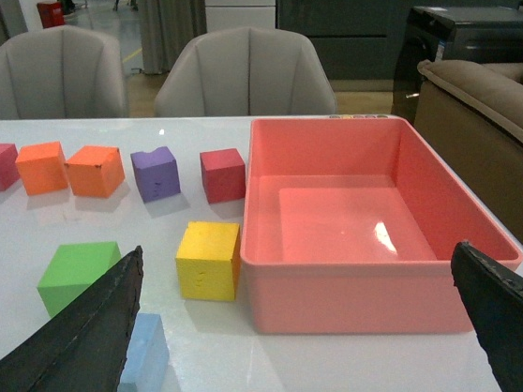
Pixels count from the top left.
> What move do the gripper fingers need, in their own frame, to reach the blue block at (148, 356)? Round it.
Left 4 inches, down 8 inches, forward 4 inches
